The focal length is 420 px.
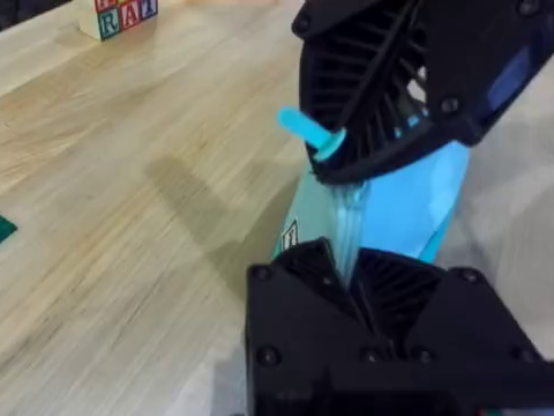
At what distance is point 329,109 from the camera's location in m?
0.179

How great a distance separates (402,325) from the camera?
12.5 centimetres

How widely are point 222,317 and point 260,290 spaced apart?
0.124 metres

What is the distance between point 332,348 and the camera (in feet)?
0.357

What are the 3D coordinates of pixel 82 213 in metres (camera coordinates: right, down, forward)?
(-0.133, 0.004, 0.277)

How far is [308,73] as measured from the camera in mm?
180

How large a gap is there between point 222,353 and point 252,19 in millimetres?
401

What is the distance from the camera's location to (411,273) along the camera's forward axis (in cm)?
14.6

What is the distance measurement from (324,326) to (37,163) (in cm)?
27.2

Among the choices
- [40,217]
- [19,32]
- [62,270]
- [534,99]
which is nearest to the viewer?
[62,270]

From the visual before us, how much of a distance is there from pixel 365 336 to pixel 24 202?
25.7cm

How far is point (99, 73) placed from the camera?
38.3 centimetres

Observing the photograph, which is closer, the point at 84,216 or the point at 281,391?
the point at 281,391

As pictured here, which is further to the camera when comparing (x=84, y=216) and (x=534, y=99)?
(x=534, y=99)

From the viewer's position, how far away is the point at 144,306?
0.792 ft

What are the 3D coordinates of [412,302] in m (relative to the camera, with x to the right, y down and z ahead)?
(0.042, 0.029, 0.134)

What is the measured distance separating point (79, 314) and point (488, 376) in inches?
8.37

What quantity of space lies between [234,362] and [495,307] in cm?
14.6

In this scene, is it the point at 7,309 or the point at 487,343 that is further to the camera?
the point at 7,309

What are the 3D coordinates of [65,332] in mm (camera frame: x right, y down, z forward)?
(-117, 69, 224)

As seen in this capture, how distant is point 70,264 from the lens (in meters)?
0.251

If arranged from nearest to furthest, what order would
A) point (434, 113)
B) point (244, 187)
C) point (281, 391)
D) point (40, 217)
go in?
point (281, 391) < point (434, 113) < point (40, 217) < point (244, 187)

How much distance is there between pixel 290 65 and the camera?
1.441 ft
